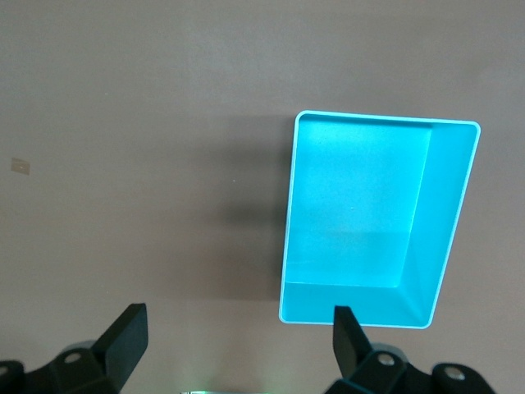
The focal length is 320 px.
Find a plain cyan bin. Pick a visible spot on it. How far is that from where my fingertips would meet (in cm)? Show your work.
Where the fingertips would meet: pixel (243, 313), depth ≈ 16.4 cm
Plain cyan bin: pixel (374, 221), depth ≈ 55.0 cm
Ahead = object depth - fingertip depth = 55.0 - 16.4 = 38.6 cm
Right of the fingertips ≈ 20.2 cm
Down from the fingertips ≈ -2.0 cm
Distance = √(ahead² + right² + down²) = √(38.6² + 20.2² + (-2.0)²) = 43.6 cm
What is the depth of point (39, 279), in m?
0.581
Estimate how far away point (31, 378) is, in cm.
10.3
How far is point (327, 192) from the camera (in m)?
0.534
